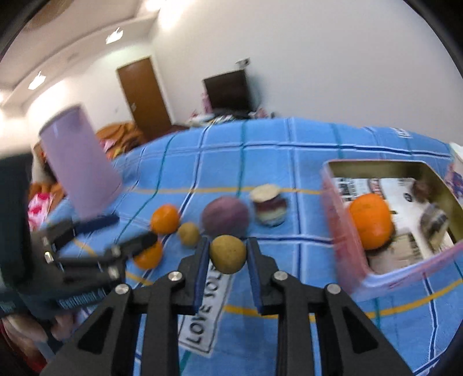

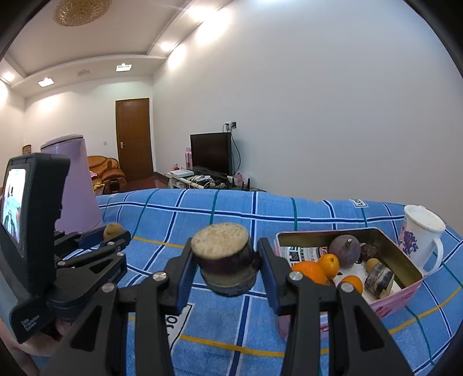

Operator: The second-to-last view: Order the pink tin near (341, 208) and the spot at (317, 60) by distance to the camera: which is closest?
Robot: pink tin near (341, 208)
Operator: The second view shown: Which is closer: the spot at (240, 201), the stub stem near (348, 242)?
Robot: stub stem near (348, 242)
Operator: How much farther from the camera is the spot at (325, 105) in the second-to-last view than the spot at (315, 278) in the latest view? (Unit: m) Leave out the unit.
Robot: 0.876
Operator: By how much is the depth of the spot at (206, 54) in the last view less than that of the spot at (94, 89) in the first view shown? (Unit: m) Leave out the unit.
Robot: 0.847
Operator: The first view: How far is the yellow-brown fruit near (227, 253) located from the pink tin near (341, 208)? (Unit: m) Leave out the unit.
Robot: 0.105
